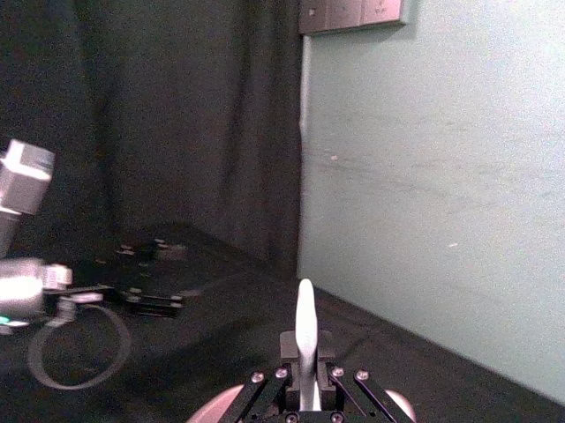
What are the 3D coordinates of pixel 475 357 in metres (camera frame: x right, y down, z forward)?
(0.421, 0.317, 0.751)

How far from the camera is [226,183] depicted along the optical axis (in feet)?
3.08

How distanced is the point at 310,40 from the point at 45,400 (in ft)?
2.90

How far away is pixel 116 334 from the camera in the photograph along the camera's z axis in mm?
471

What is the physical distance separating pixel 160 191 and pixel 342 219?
47.5 cm

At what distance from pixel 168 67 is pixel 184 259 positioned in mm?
435

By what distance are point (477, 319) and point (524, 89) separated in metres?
0.46

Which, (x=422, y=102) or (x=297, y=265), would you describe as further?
(x=297, y=265)

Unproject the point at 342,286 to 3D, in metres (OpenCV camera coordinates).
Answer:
(0.169, 0.208, 0.966)

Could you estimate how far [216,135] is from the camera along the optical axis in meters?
0.89

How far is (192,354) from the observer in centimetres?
43.9

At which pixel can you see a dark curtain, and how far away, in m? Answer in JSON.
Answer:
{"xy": [177, 115], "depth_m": 0.828}

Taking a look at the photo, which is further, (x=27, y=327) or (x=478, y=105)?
(x=478, y=105)

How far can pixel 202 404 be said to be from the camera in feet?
1.20

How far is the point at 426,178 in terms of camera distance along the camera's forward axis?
0.75 metres

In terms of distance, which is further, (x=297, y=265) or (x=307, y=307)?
(x=297, y=265)

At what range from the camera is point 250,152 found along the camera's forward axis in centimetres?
93.4

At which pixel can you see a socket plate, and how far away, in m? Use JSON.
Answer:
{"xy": [352, 13], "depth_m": 0.751}

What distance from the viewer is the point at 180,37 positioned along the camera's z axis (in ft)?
2.53
